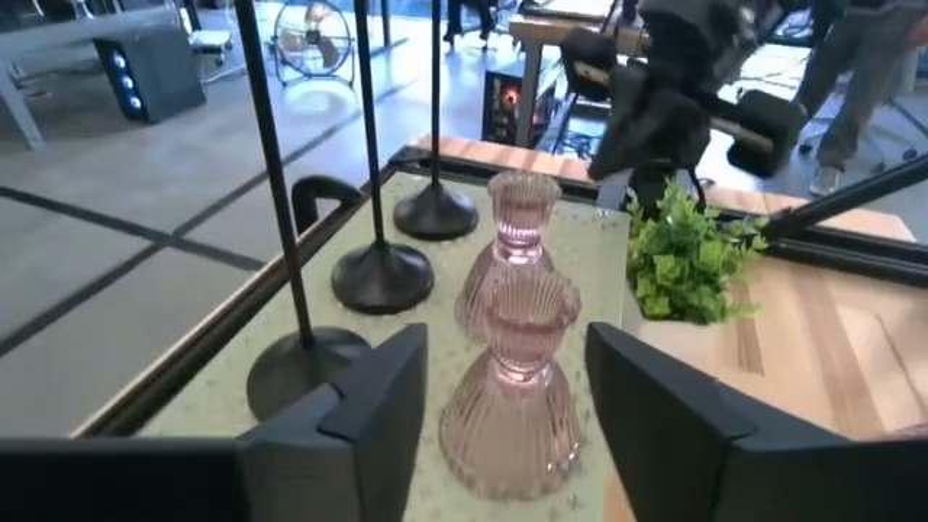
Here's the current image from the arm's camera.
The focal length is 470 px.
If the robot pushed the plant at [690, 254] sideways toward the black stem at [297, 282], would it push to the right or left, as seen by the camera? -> Left.
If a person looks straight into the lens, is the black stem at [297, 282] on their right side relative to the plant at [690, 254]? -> Yes.
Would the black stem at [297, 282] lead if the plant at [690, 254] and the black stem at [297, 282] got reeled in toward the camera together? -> Yes.
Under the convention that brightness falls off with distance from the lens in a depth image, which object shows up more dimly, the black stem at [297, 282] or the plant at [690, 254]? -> The plant.
